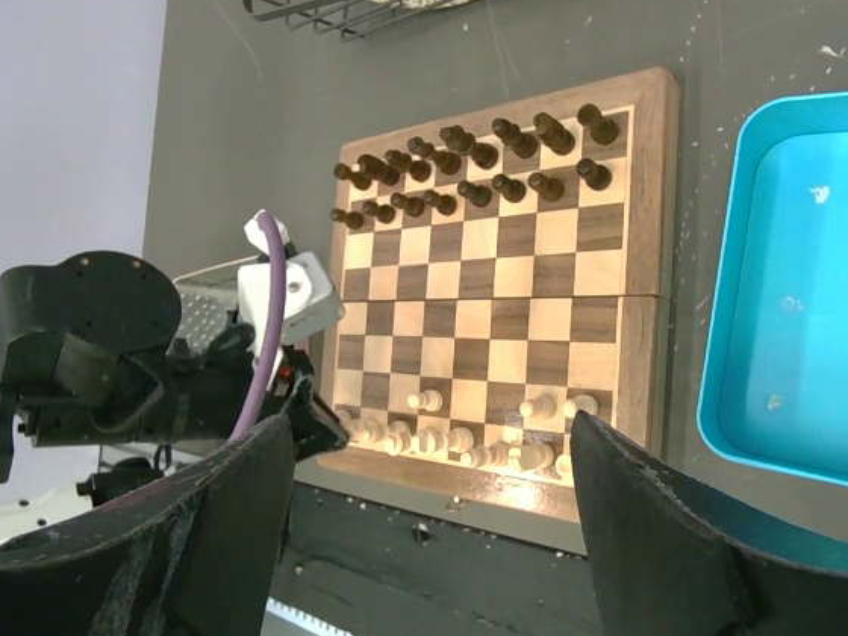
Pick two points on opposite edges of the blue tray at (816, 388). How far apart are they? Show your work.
Actual span ≈ 19.4 cm
Edges: (815, 96), (815, 477)
Apparent span = 477 - 96 = 381 px
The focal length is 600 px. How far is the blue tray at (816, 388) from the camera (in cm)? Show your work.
Distance from the camera = focal length × actual span / apparent span = 600 × 19.4 / 381 = 30.6 cm
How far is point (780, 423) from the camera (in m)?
0.33
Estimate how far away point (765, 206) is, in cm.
34.2
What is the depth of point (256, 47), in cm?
66.8
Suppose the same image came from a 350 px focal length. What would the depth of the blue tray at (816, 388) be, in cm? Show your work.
Distance from the camera = focal length × actual span / apparent span = 350 × 19.4 / 381 = 17.8 cm
